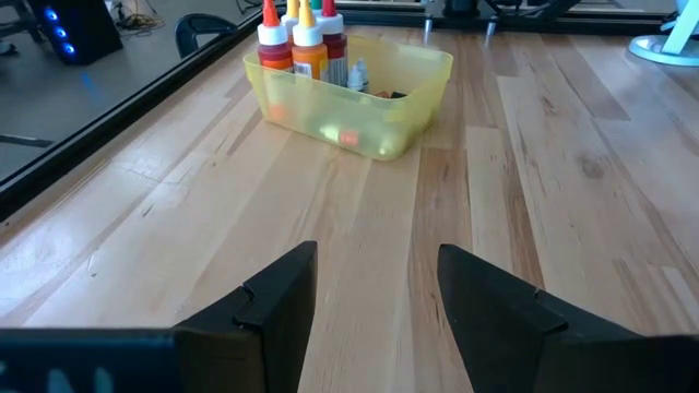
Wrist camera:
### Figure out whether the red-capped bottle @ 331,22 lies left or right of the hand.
Should be left.

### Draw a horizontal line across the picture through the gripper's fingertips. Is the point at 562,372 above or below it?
In the picture, the point at 562,372 is below the gripper's fingertips.

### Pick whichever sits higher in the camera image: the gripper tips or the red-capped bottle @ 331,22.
The red-capped bottle @ 331,22 is higher in the camera image.

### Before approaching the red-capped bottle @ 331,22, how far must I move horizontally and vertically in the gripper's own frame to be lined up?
It's 3.2 cm left and 10.2 cm up.

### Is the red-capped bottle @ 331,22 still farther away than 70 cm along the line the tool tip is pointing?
no

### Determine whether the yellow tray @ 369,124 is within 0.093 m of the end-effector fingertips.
no

